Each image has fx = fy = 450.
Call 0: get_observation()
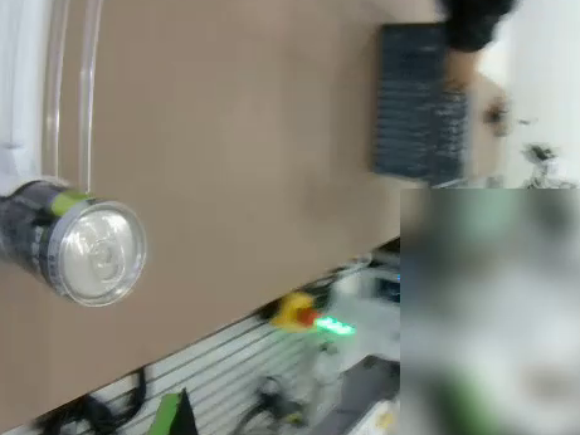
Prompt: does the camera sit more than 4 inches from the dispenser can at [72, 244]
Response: Yes.

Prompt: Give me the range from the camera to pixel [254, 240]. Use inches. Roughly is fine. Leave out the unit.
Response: 23

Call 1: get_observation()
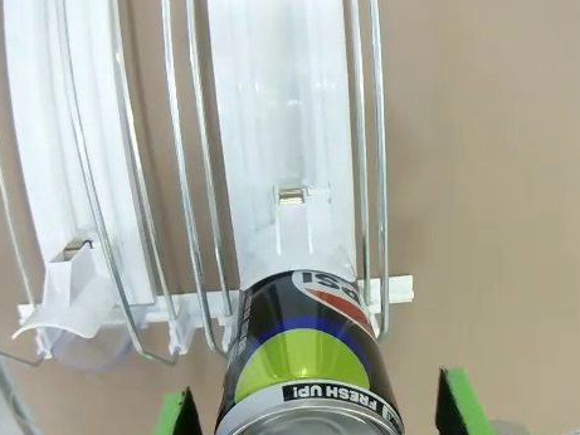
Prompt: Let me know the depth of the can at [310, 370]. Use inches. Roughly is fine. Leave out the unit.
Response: 5

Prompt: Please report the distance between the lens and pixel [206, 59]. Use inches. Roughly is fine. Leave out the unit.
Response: 9

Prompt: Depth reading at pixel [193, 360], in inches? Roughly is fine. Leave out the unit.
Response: 11

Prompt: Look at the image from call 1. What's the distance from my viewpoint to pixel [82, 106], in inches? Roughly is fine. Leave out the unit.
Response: 9

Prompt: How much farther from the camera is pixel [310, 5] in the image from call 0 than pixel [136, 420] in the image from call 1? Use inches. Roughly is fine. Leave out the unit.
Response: 12

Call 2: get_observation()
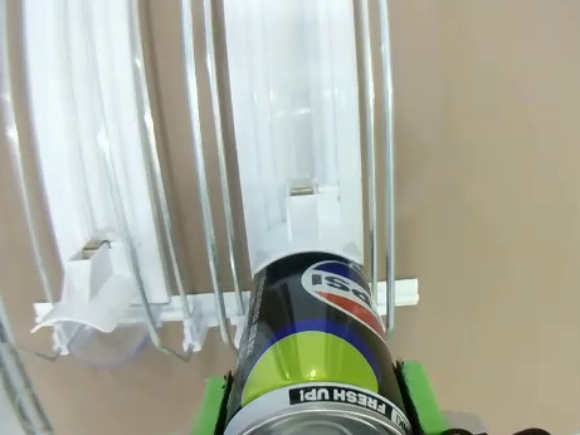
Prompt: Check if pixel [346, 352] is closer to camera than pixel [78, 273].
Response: Yes.

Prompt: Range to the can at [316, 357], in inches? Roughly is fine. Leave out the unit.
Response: 5

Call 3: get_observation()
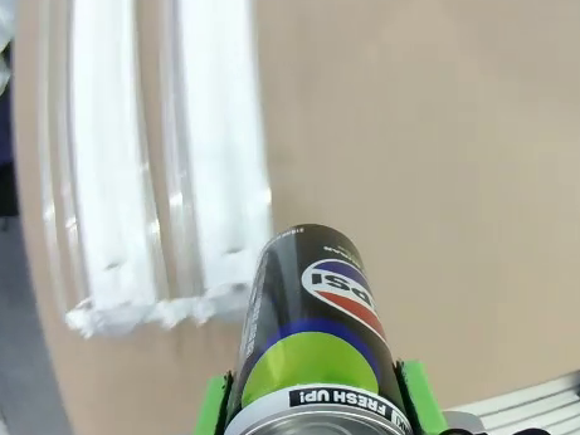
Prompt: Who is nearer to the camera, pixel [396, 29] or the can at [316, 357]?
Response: can at [316, 357]

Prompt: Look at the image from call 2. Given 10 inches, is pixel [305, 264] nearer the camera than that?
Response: Yes.

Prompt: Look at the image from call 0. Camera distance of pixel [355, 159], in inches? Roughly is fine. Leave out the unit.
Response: 30

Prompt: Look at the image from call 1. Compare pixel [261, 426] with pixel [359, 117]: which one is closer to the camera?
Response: pixel [261, 426]

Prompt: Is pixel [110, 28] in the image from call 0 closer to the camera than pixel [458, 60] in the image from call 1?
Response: No.

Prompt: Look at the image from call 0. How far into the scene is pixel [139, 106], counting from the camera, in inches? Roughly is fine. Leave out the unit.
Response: 15

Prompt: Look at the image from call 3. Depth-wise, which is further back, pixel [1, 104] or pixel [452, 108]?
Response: pixel [1, 104]

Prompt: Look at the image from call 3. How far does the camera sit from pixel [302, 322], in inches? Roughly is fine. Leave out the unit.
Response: 5

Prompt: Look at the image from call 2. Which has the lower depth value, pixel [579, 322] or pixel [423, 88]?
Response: pixel [423, 88]

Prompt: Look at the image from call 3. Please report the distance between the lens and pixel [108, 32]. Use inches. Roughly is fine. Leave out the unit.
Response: 16

